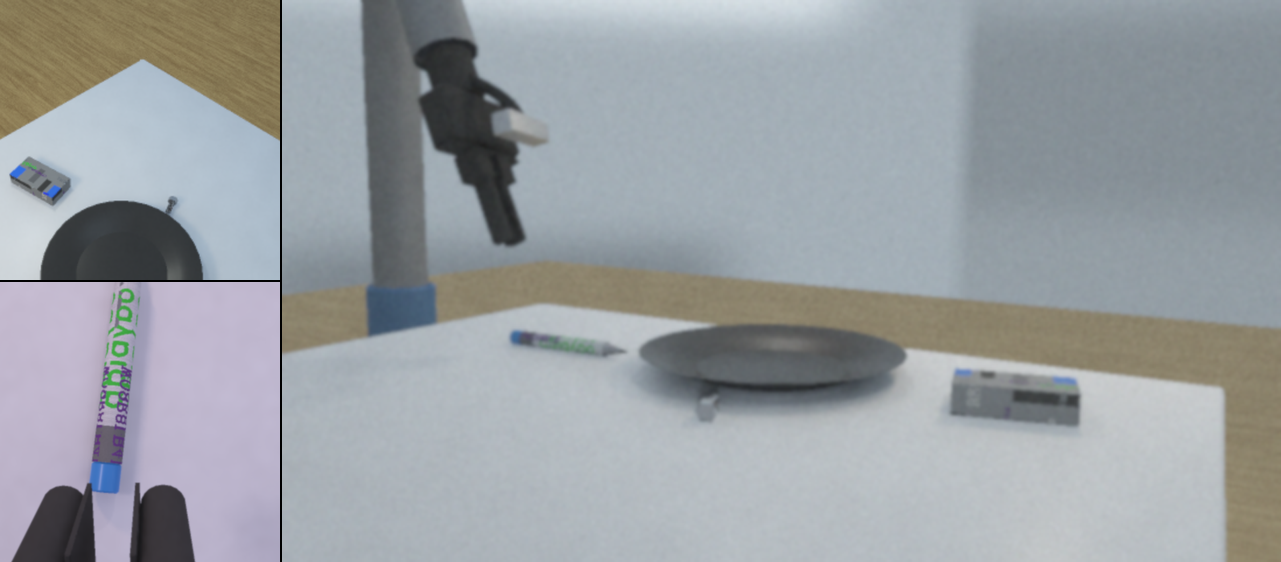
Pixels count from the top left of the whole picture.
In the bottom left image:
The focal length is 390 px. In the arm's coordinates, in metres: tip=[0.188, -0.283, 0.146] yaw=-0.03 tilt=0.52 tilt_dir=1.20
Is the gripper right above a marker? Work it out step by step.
Marker: pixel (116, 379)
Where the gripper would land: (96, 498)
Error right in the image: about 0.008 m
Error up in the image: about 0.061 m
Image right, in the arm's axes = (cos(yaw), sin(yaw)) = (cos(-0.03), sin(-0.03)) = (1.000, -0.030)
Image up, in the arm's axes = (-sin(yaw), cos(yaw)) = (0.030, 1.000)
Move = error right * image right + error up * image up = 0.008 * (1.000, -0.030) + 0.061 * (0.030, 1.000) = (0.010, 0.061) m
Goal = tip + move = (0.188, -0.283) + (0.010, 0.061) = (0.198, -0.222) m
Length of the move = sqrt(0.010^2 + 0.061^2) = 0.062 m
Lined up (within 0.02 m)? 0.062 >= 0.02, so no
